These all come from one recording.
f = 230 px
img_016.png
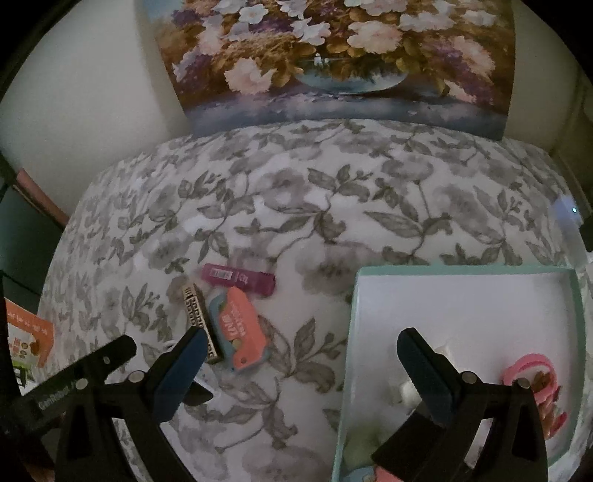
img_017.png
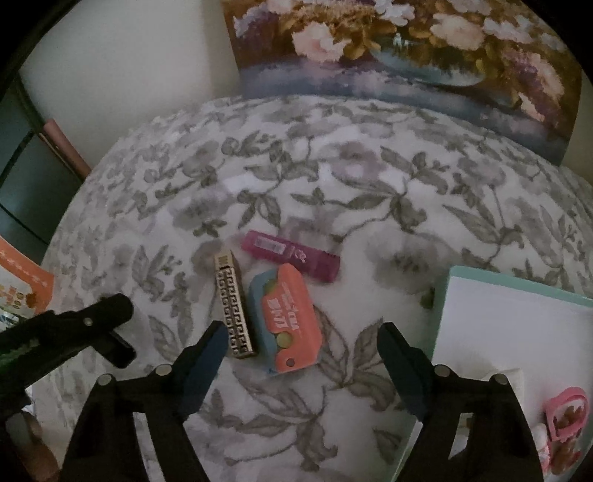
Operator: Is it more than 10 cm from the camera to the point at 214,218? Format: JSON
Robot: {"answer": true}
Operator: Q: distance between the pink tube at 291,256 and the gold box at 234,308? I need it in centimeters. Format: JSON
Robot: {"answer_cm": 5.6}
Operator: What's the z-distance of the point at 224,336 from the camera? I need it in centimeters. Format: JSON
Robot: {"answer_cm": 10.2}
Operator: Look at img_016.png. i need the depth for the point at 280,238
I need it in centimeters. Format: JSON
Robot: {"answer_cm": 23.2}
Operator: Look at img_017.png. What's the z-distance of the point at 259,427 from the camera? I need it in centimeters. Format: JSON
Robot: {"answer_cm": 12.9}
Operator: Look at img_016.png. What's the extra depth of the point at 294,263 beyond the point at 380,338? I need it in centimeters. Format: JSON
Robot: {"answer_cm": 4.6}
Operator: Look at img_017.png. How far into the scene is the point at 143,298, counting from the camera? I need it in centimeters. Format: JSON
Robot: {"answer_cm": 19.1}
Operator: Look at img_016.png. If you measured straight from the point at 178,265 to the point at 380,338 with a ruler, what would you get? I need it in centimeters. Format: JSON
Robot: {"answer_cm": 23.2}
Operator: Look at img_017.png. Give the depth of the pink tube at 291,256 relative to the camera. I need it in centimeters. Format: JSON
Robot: {"answer_cm": 16.9}
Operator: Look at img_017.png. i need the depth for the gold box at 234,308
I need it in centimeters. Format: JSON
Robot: {"answer_cm": 15.0}
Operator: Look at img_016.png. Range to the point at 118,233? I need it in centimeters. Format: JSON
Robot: {"answer_cm": 30.9}
